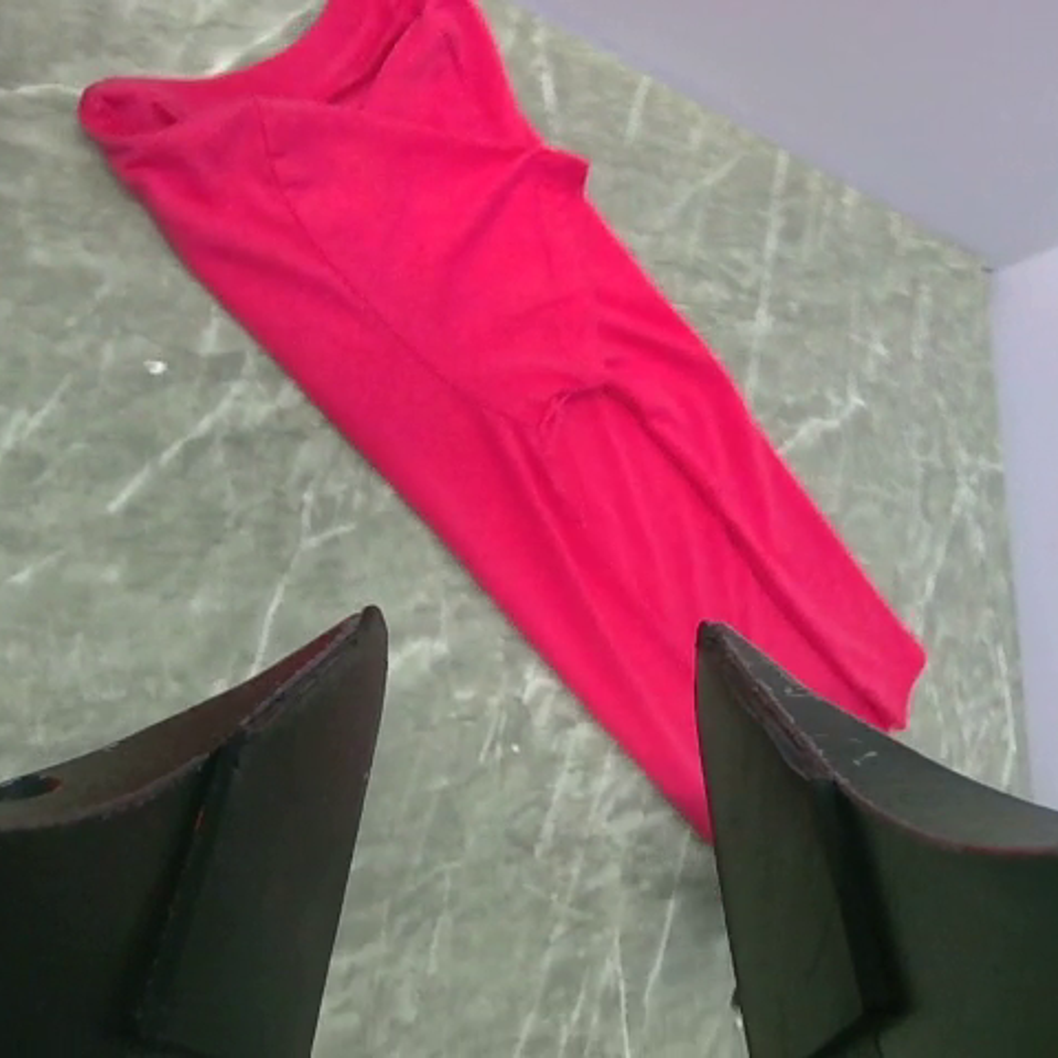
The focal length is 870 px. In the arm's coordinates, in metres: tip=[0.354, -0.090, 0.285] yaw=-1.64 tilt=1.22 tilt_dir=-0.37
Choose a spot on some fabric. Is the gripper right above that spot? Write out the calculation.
Fabric: pixel (362, 192)
Going straight down, the gripper lands at: (154, 688)
Gap right in the picture ≈ 0.064 m
Gap up in the picture ≈ 0.252 m
Picture right, in the arm's axes = (cos(yaw), sin(yaw)) = (cos(-1.64), sin(-1.64)) = (-0.069, -0.998)
Picture up, in the arm's axes = (-sin(yaw), cos(yaw)) = (0.998, -0.069)
Move = gap right · picture right + gap up · picture up = 0.064 · (-0.069, -0.998) + 0.252 · (0.998, -0.069) = (0.247, -0.081) m
New position = tip + move = (0.354, -0.090) + (0.247, -0.081) = (0.601, -0.171) m
Distance to move = √(0.247² + (-0.081)²) = 0.260 m
Lined up (within 0.02 m)? 0.260 ≥ 0.02, so no
